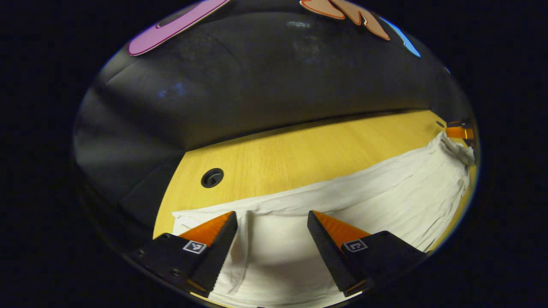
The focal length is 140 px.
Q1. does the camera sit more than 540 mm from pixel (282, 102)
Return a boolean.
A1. False

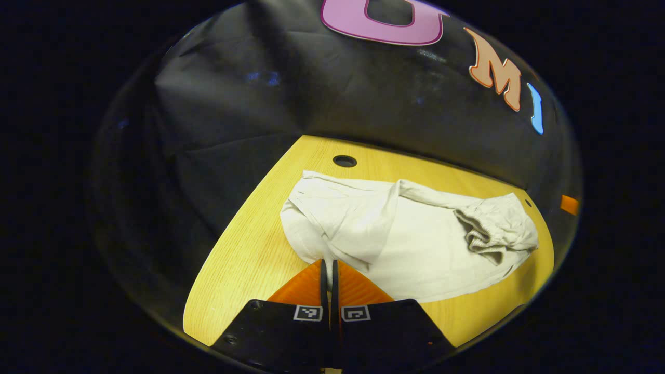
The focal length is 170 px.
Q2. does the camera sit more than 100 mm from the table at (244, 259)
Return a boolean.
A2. True

